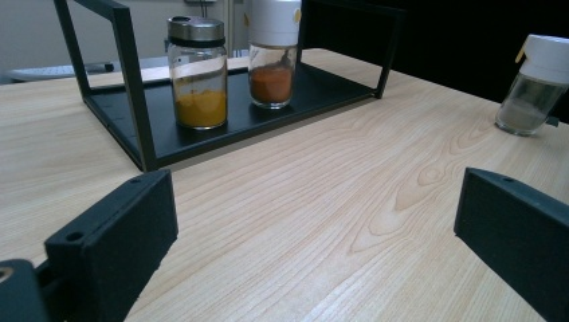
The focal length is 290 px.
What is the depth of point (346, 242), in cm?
24.6
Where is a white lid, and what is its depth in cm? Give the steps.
Position in the image: (545, 58)
Endpoints: (543, 79), (548, 36)
Size in the image = √((548 - 543)² + (79 - 36)²) = 43 px
Actual size ≈ 6.0 cm
Depth = focal length · actual size / size in the image = 290 · 6.0 / 43 = 40.5 cm
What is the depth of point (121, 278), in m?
0.066
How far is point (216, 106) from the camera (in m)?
0.360
